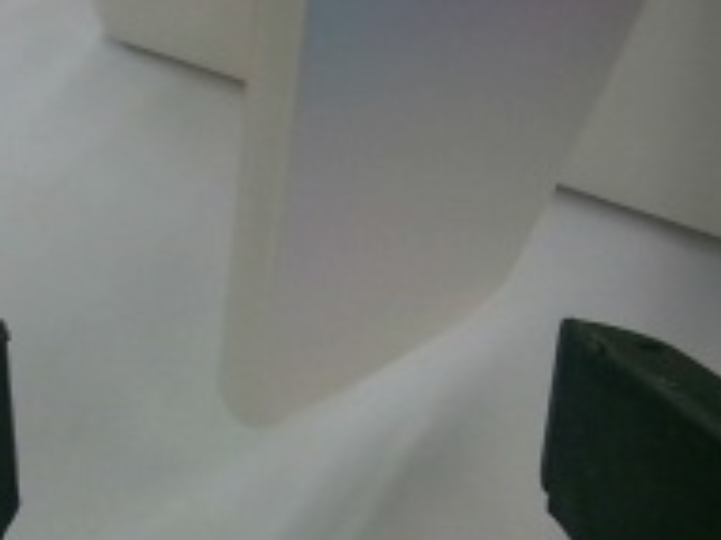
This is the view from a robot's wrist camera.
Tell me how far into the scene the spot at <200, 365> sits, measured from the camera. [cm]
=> The camera is 22.5 cm from the spot at <200, 365>.
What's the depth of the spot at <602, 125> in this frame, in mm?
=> Its depth is about 256 mm.
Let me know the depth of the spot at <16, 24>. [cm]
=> About 33.6 cm from the camera.
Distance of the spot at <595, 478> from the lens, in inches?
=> It's 3.9 in away.
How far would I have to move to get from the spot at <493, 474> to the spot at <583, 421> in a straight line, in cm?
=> About 11.5 cm, straight-line.
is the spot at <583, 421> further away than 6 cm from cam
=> Yes
